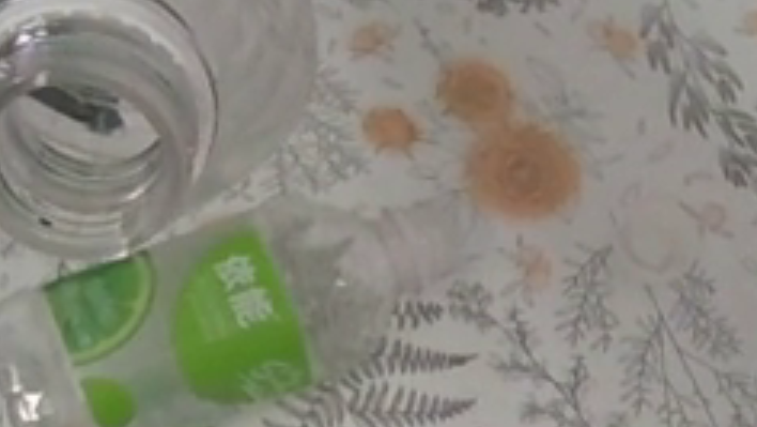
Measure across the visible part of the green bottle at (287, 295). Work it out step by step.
True size ≈ 17.8 cm
Opposite edges: (10, 400), (457, 231)
Size in pixels = sqrt((457 - 10)^2 + (400 - 231)^2) = 478 px
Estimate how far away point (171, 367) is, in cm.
40.5
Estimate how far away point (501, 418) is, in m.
0.463
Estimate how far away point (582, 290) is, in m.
0.486
